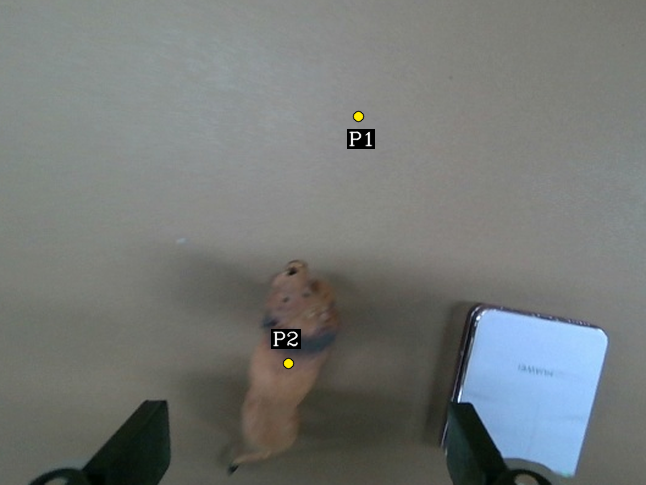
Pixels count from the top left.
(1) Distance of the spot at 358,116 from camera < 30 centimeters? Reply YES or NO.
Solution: YES
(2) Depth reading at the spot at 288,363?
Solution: About 21.1 centimeters
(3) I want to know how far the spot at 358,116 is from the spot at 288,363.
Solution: About 13.0 centimeters
